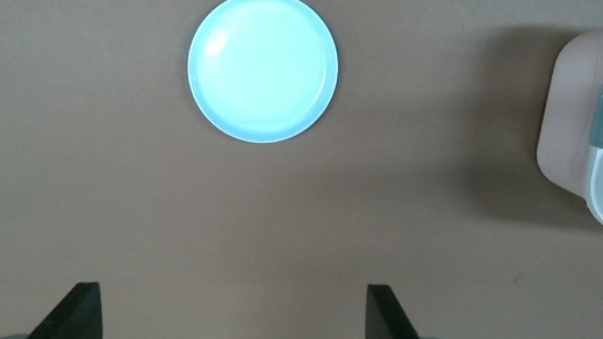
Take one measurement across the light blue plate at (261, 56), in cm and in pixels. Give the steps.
True size ≈ 18.5 cm
Edges: (188, 67), (337, 67)
Apparent size = 337 - 188 = 149 px
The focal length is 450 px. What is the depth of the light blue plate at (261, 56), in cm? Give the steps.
Distance from the camera = focal length · true size / apparent size = 450 · 18.5 / 149 = 55.9 cm
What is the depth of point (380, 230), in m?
0.606
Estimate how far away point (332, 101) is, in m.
0.580
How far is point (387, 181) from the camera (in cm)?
59.6
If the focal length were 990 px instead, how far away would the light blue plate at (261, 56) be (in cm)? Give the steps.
Distance from the camera = focal length · true size / apparent size = 990 · 18.5 / 149 = 122.9 cm
